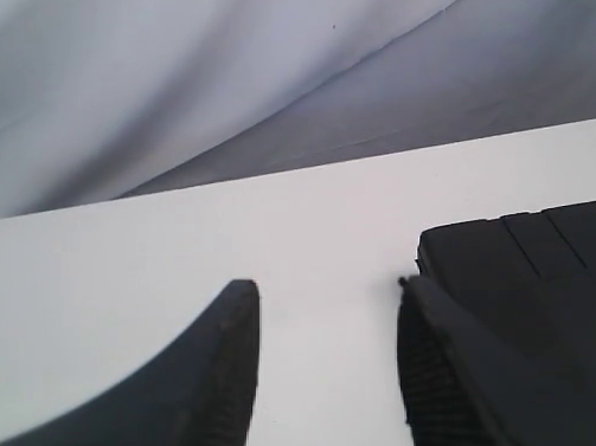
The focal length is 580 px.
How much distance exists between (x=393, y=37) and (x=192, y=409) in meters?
0.892

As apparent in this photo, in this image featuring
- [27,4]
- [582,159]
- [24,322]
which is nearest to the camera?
[24,322]

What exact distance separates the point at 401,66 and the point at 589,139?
34.6cm

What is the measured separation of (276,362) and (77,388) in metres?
0.162

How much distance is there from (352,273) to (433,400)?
1.486 ft

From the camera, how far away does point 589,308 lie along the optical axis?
412mm

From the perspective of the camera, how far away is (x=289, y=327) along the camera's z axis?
1.674 ft

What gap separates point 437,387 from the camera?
0.093 m

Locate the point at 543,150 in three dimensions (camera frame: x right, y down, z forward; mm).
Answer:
(284, -84, 663)

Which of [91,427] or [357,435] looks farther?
[357,435]

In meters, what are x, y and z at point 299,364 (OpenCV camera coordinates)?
(0.001, 0.114, 0.478)

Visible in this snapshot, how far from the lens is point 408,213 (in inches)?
23.89

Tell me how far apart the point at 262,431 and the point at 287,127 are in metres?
0.603

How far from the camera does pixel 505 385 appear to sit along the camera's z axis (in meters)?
0.077

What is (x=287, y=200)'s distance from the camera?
25.67 inches

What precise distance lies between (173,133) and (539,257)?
631mm

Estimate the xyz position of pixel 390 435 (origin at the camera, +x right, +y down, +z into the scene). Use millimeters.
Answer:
(65, 150, 420)

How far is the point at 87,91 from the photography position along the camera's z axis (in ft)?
2.814

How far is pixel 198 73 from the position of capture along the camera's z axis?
87.0 cm

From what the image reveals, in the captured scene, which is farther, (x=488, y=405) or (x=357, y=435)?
(x=357, y=435)

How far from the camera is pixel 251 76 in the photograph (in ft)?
2.911

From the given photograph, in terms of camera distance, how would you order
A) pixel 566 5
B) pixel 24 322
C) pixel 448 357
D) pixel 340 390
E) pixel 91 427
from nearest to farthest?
pixel 91 427 < pixel 448 357 < pixel 340 390 < pixel 24 322 < pixel 566 5

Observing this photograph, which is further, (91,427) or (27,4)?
(27,4)
